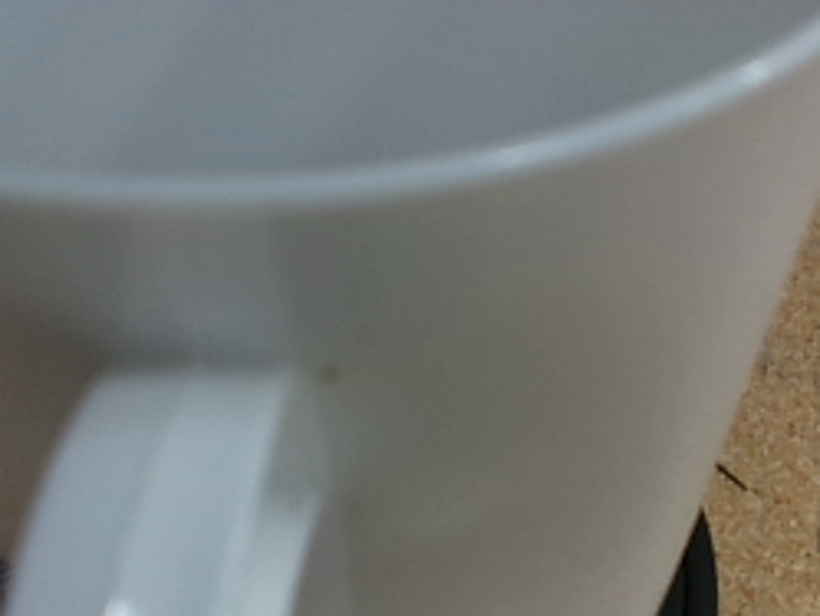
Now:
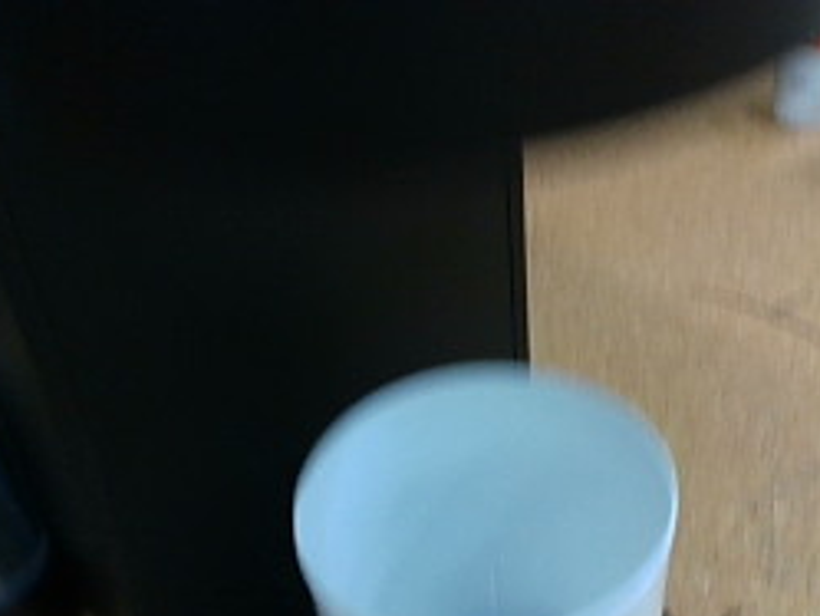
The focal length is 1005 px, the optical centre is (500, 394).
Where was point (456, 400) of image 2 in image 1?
out of view
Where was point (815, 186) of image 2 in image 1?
out of view
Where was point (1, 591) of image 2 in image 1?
out of view
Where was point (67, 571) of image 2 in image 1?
out of view
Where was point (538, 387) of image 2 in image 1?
out of view
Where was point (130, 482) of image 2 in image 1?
out of view
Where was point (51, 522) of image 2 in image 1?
out of view
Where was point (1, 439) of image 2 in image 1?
out of view
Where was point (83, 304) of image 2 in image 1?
out of view
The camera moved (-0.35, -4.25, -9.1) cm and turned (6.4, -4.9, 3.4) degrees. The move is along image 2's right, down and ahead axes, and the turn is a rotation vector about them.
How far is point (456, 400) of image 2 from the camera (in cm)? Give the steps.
In image 1: out of view, so can't triangulate
Depth: about 22.0 cm
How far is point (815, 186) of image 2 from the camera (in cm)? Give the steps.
In image 1: out of view, so can't triangulate
Depth: about 51.7 cm
